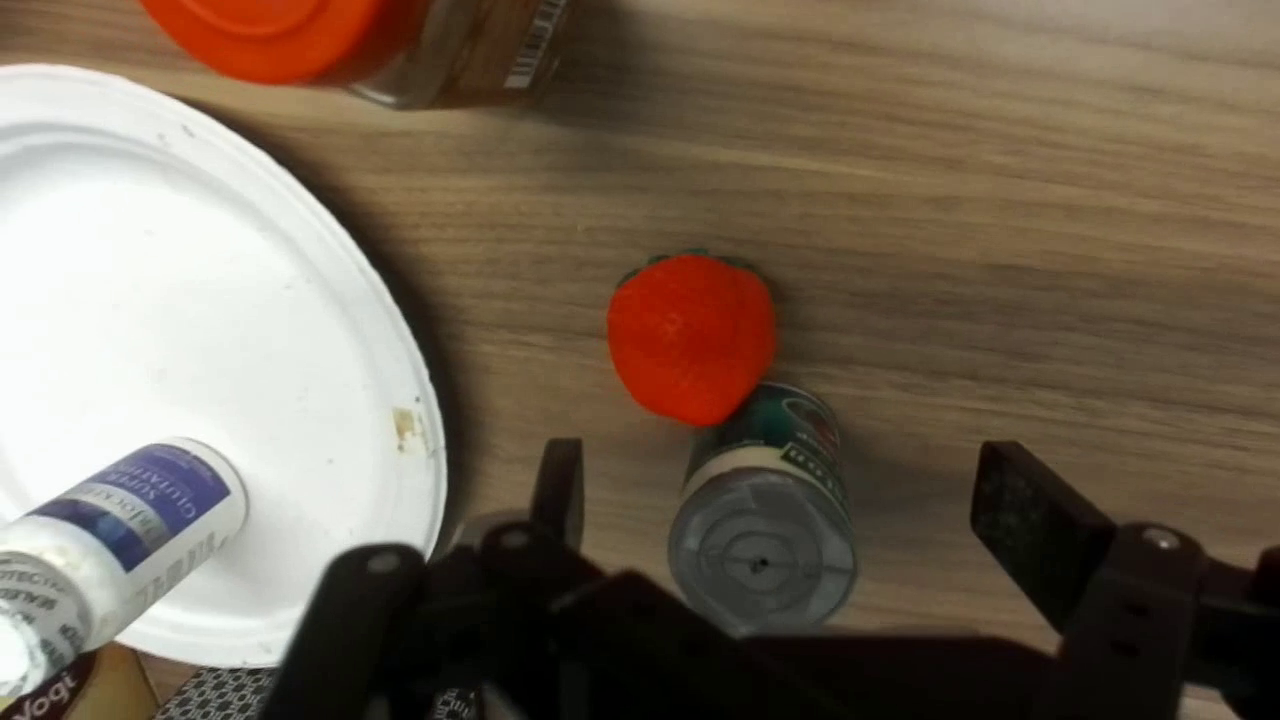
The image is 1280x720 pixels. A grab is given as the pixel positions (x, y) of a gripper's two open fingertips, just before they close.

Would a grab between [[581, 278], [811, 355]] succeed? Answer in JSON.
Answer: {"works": false, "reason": "blocked"}

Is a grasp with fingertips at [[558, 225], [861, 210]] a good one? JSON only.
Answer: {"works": false, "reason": "slips"}

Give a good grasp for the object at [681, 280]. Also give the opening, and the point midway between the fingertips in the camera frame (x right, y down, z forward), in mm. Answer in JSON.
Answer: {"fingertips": [[574, 322], [825, 317]], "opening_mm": 71, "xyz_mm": [15, -12, 206]}

